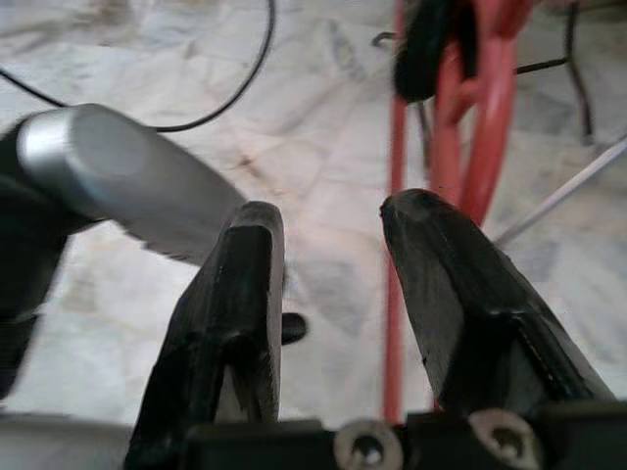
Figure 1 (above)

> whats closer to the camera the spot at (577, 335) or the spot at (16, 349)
The spot at (16, 349)
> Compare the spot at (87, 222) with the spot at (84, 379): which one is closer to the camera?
The spot at (87, 222)
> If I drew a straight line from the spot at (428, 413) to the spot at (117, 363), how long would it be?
96.9 cm
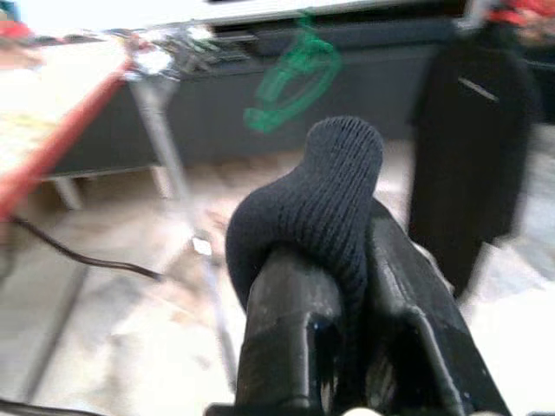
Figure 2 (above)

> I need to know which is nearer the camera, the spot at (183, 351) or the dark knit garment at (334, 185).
The dark knit garment at (334, 185)
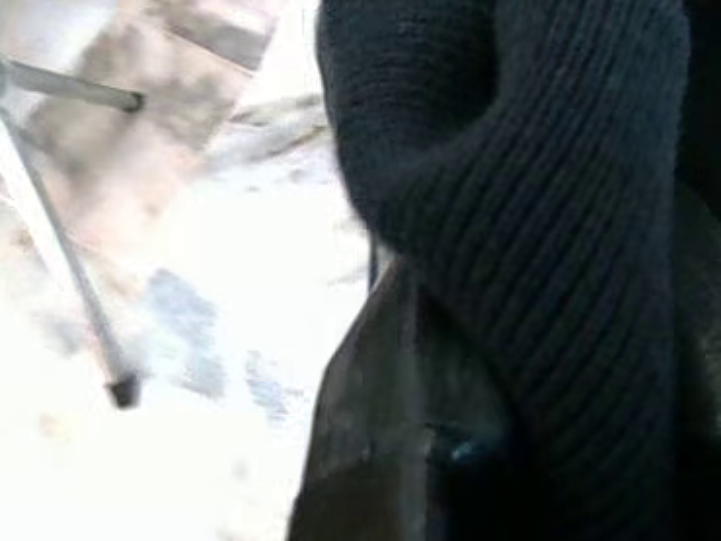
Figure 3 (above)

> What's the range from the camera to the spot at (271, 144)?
106.0 cm
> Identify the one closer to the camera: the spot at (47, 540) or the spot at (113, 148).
The spot at (47, 540)
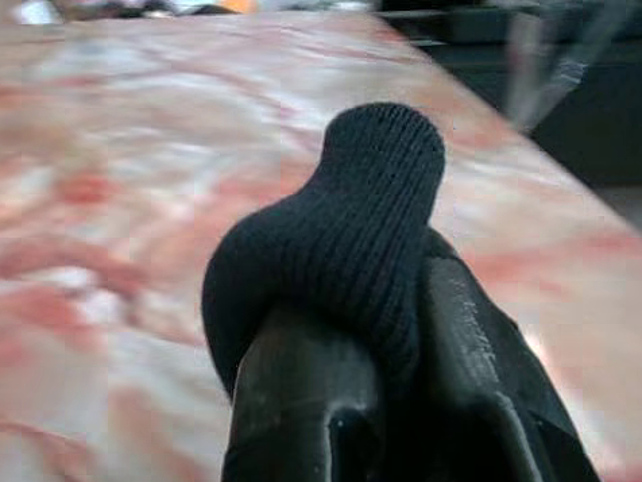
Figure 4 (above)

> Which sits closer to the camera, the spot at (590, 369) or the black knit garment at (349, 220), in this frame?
The black knit garment at (349, 220)
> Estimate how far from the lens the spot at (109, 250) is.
31.1 cm
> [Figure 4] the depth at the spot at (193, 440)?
20.7 cm
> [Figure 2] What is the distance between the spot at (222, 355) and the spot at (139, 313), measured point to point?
33.1 cm
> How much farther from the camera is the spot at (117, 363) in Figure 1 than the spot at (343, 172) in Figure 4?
79.5 cm
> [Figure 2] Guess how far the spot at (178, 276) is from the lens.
124.6 cm
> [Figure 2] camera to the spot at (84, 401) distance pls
90.5 cm
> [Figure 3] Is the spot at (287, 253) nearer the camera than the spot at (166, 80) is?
Yes
